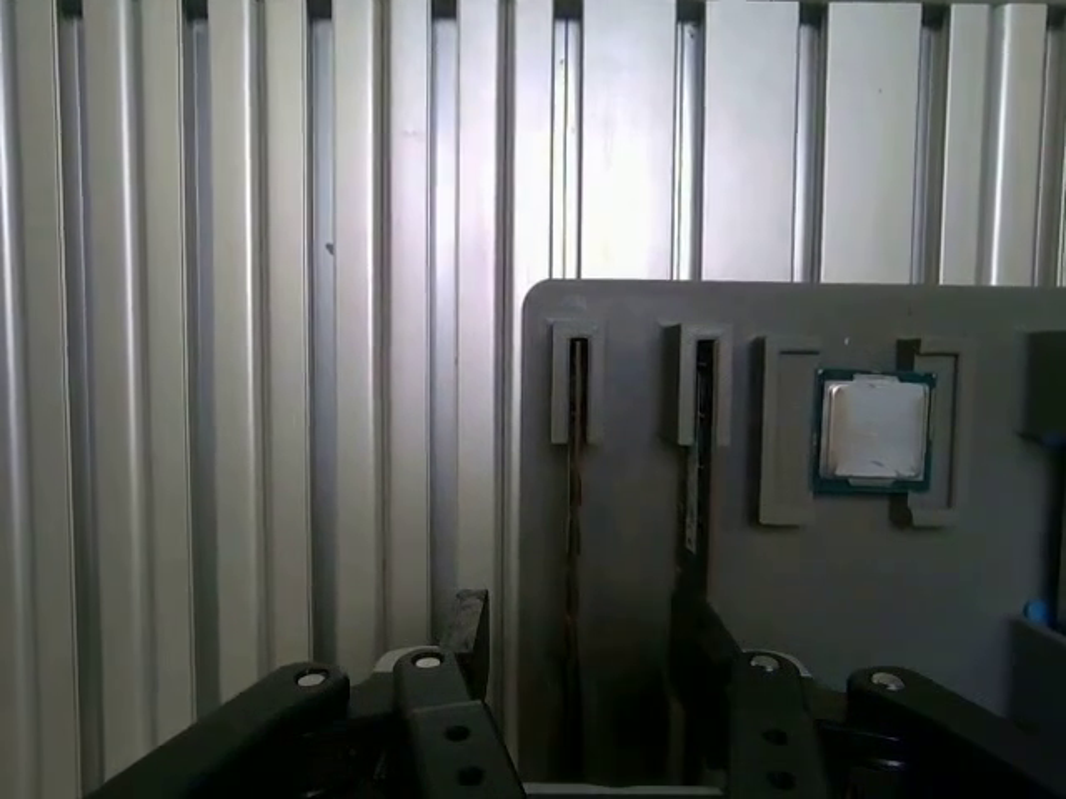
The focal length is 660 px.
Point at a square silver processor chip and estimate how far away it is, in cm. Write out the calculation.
Position in the image: (875, 415)
Edges: (872, 482), (877, 376)
Apparent size = √((877 - 872)² + (482 - 376)²) = 106 px
Real size ≈ 3.2 cm
Depth = focal length · real size / apparent size = 660 · 3.2 / 106 = 19.9 cm
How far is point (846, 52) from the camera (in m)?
0.209
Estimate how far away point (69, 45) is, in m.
0.211
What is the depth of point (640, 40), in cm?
20.9
